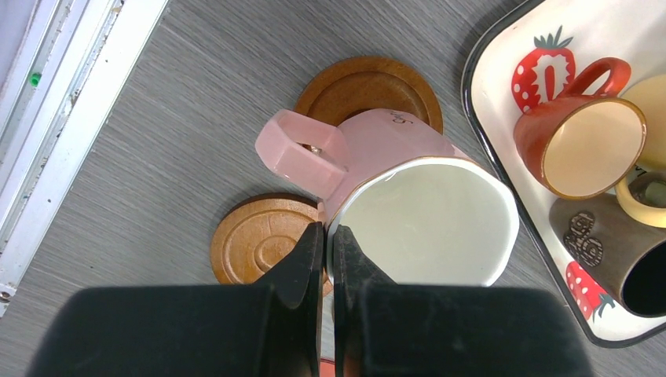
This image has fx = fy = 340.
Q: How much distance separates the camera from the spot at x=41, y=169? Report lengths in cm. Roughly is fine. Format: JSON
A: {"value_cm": 25}
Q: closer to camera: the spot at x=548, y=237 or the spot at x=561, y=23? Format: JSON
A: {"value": "spot at x=561, y=23"}
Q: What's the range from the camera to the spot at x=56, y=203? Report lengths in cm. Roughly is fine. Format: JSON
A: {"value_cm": 26}
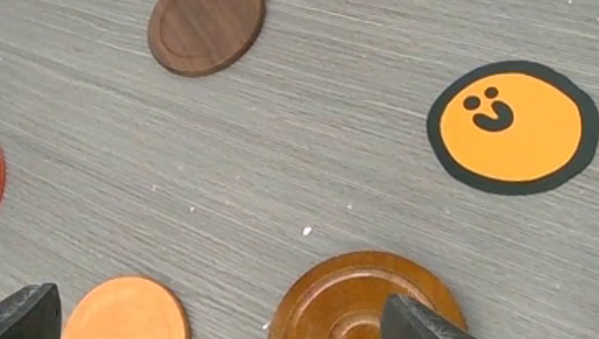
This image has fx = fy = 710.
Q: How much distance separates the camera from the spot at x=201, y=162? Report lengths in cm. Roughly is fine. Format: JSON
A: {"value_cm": 47}
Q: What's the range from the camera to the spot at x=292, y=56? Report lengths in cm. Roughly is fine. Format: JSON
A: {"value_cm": 48}
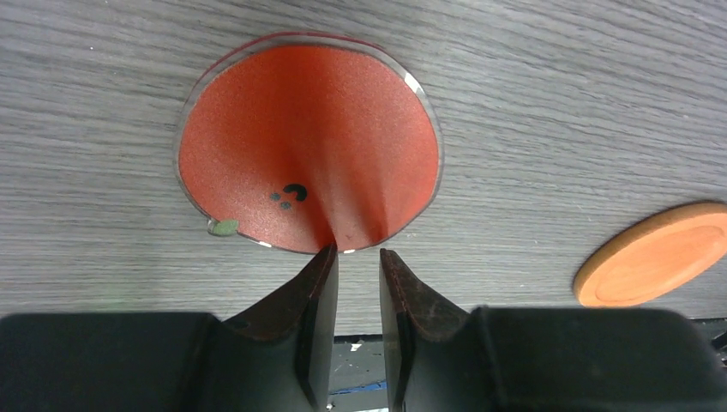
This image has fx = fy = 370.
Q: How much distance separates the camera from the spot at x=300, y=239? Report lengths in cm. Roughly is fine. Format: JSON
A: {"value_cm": 14}
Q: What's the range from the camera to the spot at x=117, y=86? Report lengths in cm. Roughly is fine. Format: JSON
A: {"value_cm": 9}
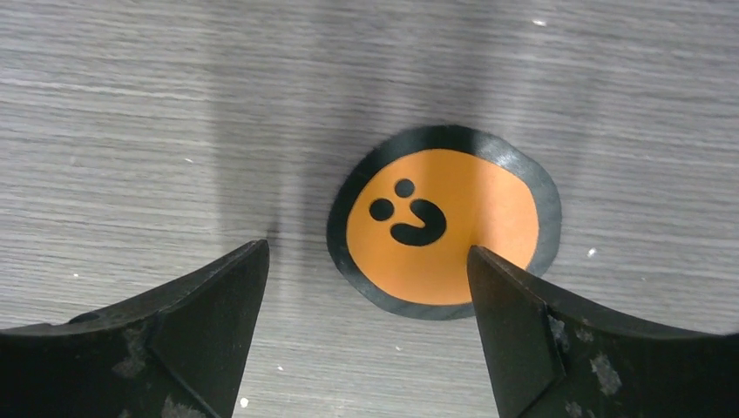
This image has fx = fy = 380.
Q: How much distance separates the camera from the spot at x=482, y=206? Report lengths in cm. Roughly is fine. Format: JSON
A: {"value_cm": 15}
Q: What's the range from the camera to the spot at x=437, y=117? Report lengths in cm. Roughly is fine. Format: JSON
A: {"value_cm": 14}
